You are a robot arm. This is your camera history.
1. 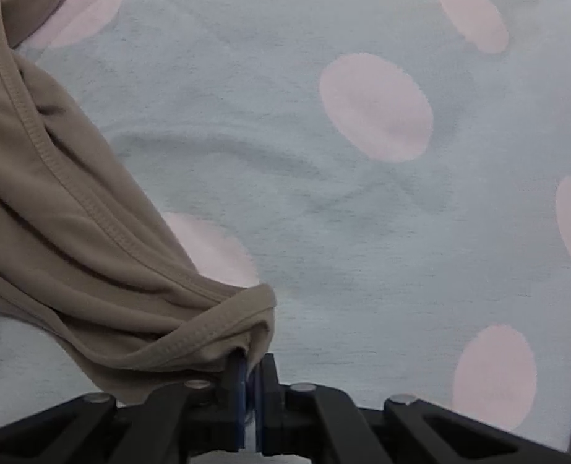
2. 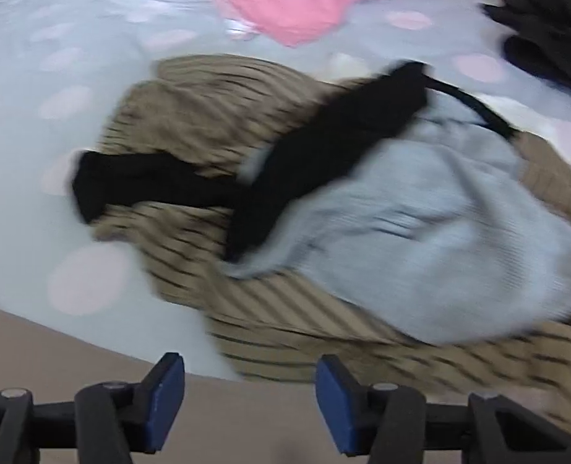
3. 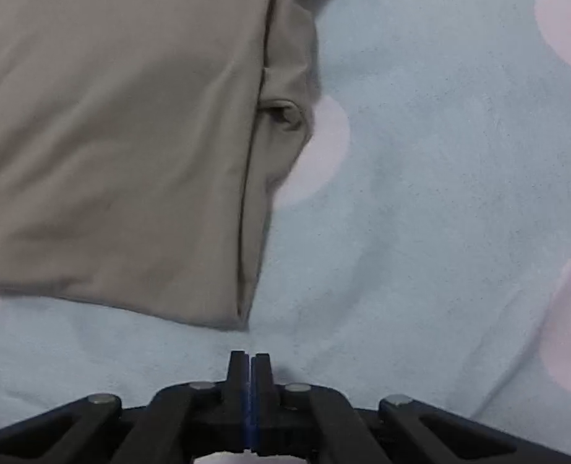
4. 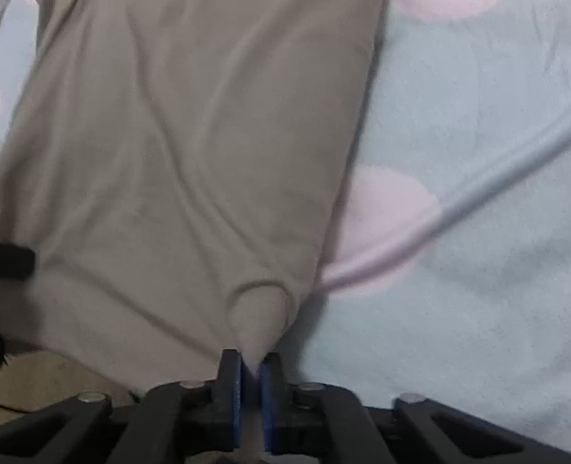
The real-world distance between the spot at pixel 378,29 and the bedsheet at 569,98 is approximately 4 inches.
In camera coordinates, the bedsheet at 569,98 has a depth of 6 inches.
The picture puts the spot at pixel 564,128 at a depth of 6 inches.
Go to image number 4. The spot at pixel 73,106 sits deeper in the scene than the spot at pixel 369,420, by 6 inches.
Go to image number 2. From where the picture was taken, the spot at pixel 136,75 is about 22 inches away.
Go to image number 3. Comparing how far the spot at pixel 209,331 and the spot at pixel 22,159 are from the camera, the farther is the spot at pixel 22,159.
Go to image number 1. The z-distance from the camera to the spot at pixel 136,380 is 6 inches.
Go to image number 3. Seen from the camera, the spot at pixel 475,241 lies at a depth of 7 inches.
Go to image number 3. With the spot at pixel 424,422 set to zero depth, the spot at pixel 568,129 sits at 4 inches.
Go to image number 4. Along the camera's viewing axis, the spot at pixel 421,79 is 7 inches out.
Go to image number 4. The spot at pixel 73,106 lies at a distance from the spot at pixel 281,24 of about 5 inches.
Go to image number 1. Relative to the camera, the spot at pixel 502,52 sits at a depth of 12 inches.
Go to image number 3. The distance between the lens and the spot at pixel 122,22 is 9 inches.
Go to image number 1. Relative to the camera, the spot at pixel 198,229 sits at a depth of 8 inches.
